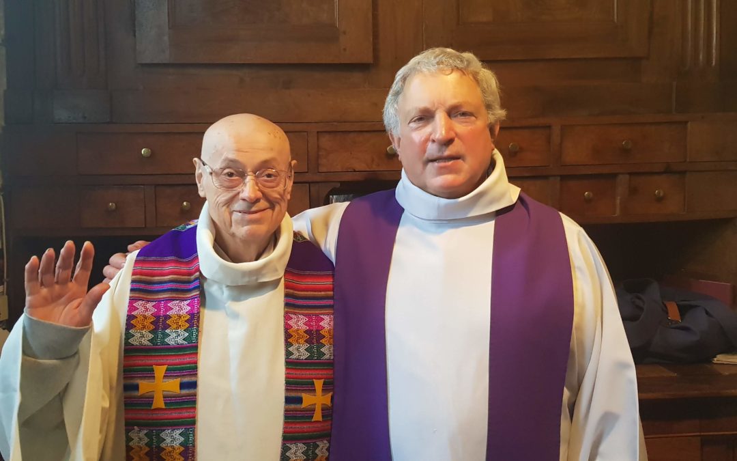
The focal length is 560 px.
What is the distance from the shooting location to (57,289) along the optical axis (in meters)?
1.20

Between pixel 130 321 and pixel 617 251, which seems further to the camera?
pixel 617 251

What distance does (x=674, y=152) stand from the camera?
7.19 feet

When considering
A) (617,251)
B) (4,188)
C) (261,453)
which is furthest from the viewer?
(617,251)

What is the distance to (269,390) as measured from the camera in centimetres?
135

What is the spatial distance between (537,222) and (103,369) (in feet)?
3.86

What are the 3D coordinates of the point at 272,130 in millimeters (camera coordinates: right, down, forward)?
(-232, -241, 1364)

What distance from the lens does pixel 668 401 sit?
189 centimetres

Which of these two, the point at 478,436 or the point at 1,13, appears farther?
the point at 1,13

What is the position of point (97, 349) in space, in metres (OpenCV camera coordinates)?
(-0.63, 0.28, 1.31)

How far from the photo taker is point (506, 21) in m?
2.27

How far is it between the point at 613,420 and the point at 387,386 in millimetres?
574

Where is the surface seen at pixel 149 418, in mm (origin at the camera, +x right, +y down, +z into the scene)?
(-528, 452, 1359)

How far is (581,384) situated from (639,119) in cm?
118

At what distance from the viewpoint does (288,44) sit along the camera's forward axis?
218 cm

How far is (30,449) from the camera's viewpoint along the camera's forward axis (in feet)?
4.11

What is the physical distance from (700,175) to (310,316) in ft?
5.52

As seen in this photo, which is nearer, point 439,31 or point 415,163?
point 415,163

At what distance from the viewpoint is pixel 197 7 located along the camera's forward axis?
215 centimetres

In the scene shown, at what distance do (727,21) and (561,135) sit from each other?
2.91ft

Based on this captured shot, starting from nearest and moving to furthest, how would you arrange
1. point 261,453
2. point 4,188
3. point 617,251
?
point 261,453 < point 4,188 < point 617,251

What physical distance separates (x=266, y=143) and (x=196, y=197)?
0.84m

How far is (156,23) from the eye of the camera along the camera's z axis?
2.14 meters
